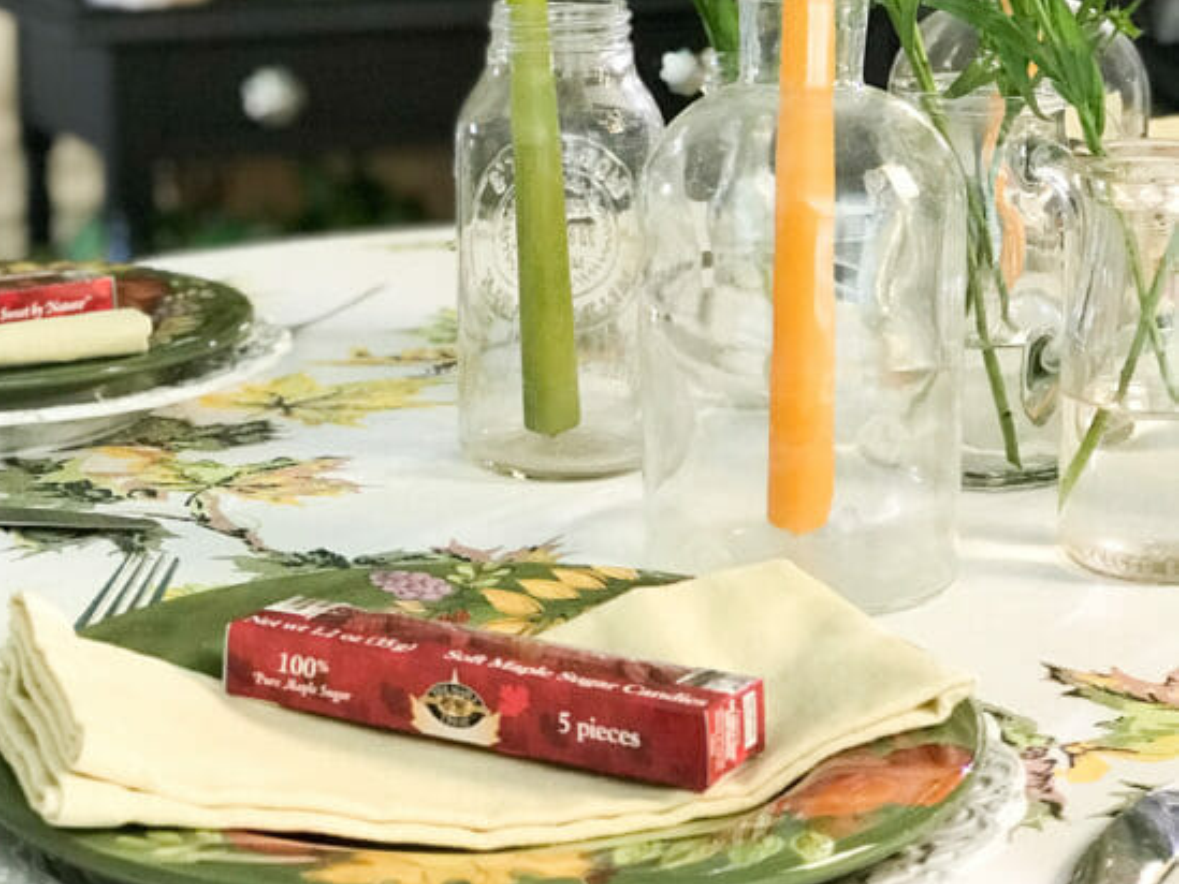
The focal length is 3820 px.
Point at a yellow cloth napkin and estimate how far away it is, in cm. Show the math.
Position in the image: (417, 784)
Edge pixels: (13, 758), (967, 689)
Apparent span = sqrt((967 - 13)^2 + (758 - 689)^2) = 956 px
True span: about 25.4 cm
Depth = focal length * true span / apparent span = 3820 * 25.4 / 956 = 101.5 cm
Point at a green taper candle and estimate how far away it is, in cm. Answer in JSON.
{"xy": [535, 134], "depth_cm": 135.6}
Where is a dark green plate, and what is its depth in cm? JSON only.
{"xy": [479, 882], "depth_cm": 95.6}
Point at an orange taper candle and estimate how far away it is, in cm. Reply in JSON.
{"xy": [806, 192], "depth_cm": 115.6}
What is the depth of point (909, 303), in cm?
120.7
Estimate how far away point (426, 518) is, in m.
1.314
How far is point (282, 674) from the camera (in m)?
1.043
